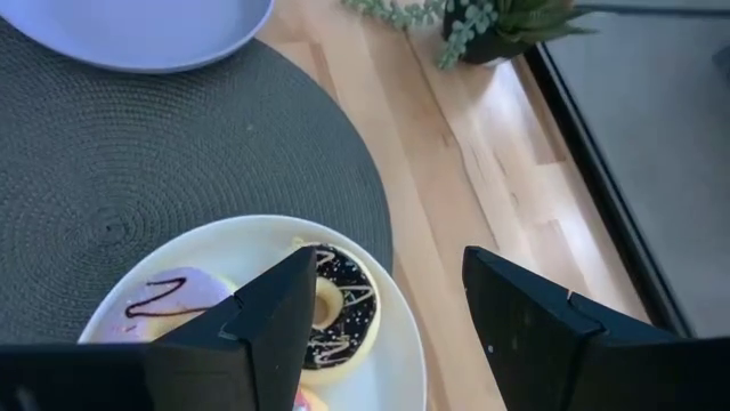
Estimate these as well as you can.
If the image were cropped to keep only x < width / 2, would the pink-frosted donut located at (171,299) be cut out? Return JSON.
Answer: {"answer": "no"}
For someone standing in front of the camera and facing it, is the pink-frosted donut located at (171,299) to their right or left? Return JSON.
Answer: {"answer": "right"}
